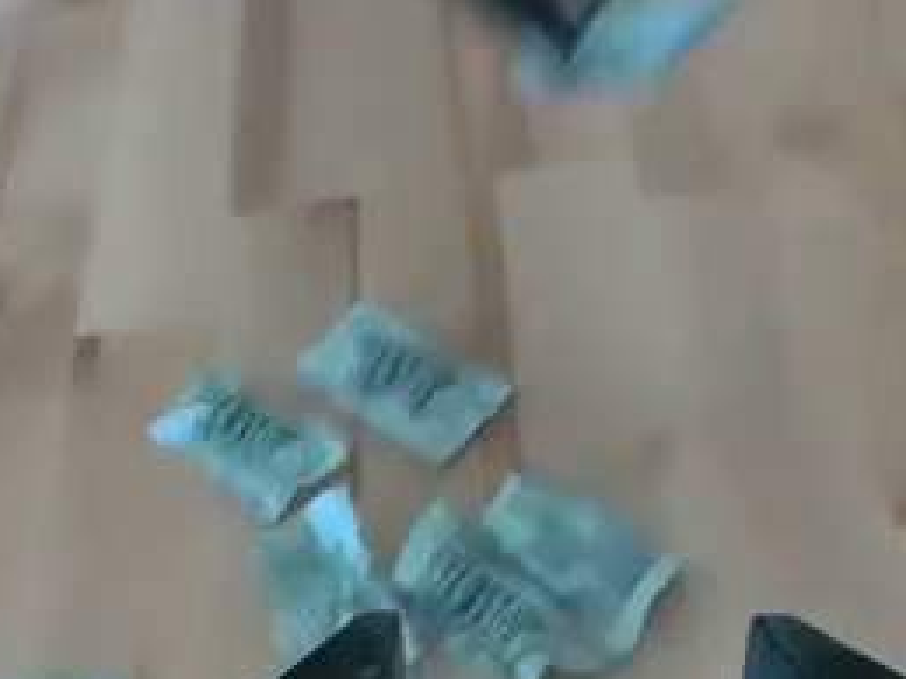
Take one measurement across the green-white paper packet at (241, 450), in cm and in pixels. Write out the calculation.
True span ≈ 2.4 cm
Opposite edges: (217, 483), (272, 411)
Span in the image = √((272 - 217)² + (483 - 411)²) = 91 px
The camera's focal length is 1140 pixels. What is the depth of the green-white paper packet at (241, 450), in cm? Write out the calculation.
Distance = focal length × true span / span in the image = 1140 × 2.4 / 91 = 30.1 cm
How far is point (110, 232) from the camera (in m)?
0.366
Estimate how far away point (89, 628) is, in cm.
28.5
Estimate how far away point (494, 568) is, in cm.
27.3
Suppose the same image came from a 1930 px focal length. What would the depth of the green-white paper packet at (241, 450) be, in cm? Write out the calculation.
Distance = focal length × true span / span in the image = 1930 × 2.4 / 91 = 50.9 cm
